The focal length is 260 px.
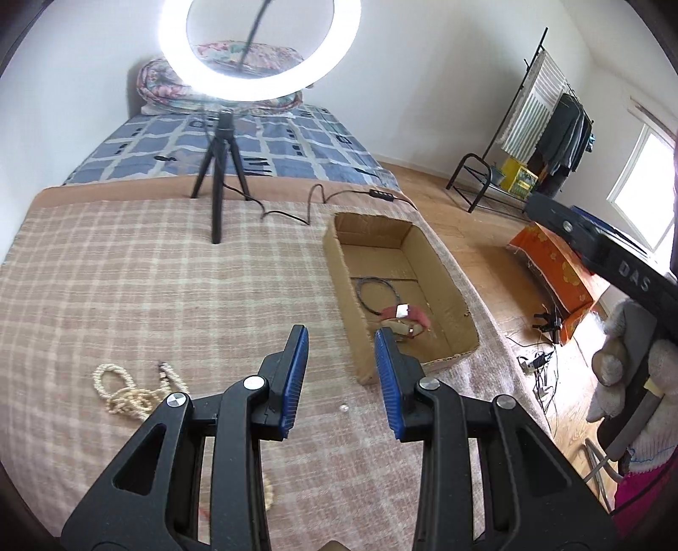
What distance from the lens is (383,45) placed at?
1172mm

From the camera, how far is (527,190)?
6.049 ft

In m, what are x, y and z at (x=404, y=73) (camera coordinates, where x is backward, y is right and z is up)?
(-1.350, 0.423, 1.287)

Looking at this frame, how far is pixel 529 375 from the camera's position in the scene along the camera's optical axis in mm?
806

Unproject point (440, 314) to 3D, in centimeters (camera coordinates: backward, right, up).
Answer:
(-39.2, 16.0, -7.5)

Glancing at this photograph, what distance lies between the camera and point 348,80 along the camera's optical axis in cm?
132.5

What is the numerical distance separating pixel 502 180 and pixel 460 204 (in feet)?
1.510

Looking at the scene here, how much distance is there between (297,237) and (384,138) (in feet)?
5.284

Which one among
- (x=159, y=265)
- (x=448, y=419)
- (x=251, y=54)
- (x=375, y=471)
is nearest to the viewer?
(x=448, y=419)

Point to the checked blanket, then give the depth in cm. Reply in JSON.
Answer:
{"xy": [148, 297], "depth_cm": 27.2}

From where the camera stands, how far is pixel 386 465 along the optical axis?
225mm

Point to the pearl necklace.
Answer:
(127, 392)

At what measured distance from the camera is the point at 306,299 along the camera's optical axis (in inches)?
14.00

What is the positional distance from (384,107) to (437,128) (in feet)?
1.661

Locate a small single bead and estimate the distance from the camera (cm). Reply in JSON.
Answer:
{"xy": [344, 408], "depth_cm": 26.4}

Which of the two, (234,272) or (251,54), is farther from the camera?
(251,54)

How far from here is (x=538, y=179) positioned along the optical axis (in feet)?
5.938

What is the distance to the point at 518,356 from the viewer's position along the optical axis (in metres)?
0.865

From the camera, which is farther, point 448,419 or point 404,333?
point 404,333

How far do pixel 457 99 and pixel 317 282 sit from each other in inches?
78.26
